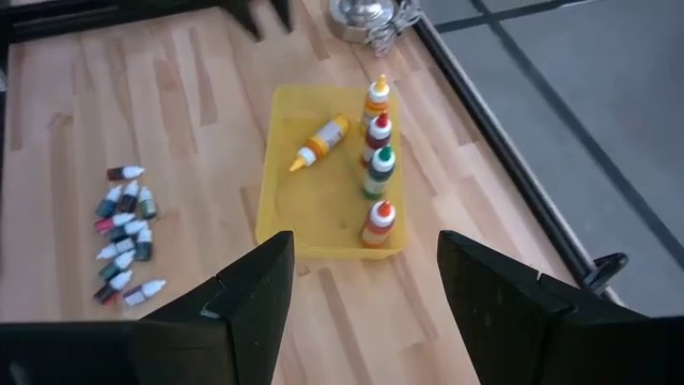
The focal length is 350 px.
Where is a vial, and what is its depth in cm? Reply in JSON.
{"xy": [105, 209], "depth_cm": 47.0}
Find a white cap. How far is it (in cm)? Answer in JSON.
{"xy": [120, 281], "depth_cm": 43.3}
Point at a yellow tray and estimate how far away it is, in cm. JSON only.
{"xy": [314, 204], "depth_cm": 51.0}
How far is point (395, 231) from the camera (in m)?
0.473
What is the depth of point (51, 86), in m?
0.576
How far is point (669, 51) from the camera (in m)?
1.956
